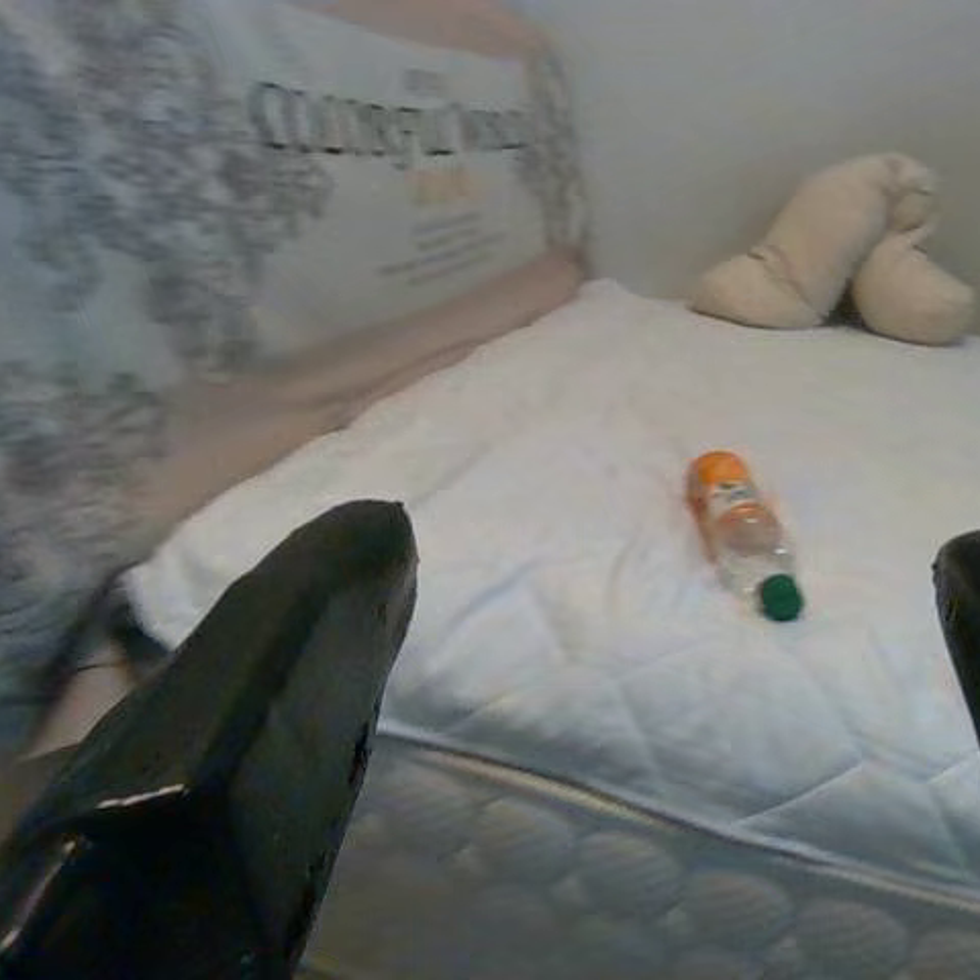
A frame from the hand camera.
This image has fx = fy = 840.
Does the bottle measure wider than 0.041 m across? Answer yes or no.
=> yes
